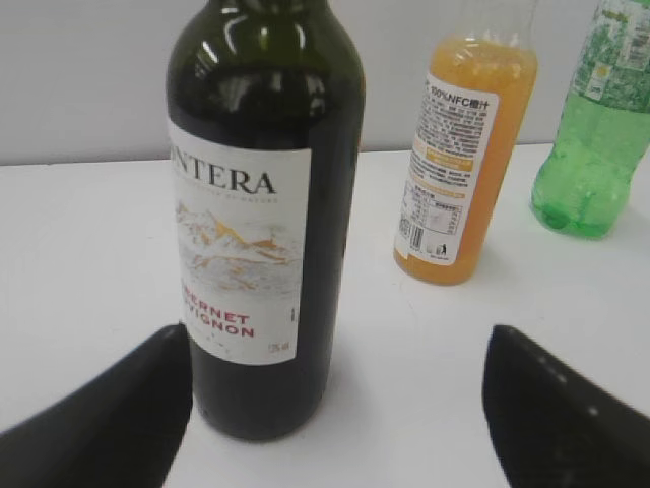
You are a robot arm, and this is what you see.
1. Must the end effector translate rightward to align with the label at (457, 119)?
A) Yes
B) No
A
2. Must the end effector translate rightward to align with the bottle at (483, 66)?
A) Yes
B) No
A
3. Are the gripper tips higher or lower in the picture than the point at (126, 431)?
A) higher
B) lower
A
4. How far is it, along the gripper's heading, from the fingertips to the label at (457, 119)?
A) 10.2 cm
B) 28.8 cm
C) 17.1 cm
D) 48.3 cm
C
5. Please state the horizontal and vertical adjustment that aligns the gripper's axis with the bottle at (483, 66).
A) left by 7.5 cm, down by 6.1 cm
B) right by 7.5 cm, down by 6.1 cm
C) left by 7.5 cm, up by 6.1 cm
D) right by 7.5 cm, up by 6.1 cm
D
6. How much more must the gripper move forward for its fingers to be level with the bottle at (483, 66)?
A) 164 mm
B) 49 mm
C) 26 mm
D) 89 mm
A
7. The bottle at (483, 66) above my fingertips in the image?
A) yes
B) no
A
